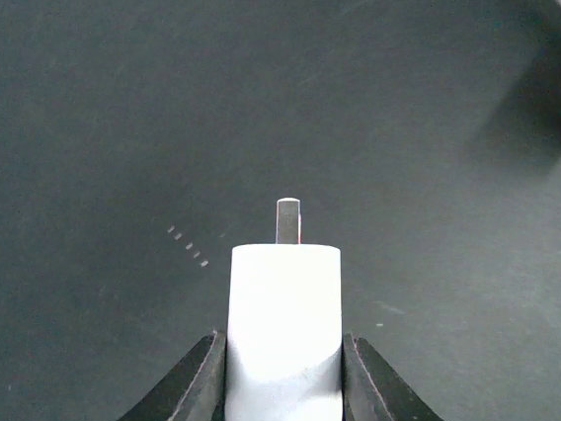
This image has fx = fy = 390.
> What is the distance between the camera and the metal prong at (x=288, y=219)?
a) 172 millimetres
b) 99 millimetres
b
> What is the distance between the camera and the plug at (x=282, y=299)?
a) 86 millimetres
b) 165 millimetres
a
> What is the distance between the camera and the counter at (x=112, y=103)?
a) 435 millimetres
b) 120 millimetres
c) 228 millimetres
c
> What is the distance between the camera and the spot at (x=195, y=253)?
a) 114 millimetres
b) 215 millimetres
b
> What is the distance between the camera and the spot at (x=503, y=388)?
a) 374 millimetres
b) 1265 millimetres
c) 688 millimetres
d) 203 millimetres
d
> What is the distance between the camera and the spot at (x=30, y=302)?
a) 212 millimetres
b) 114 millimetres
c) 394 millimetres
a
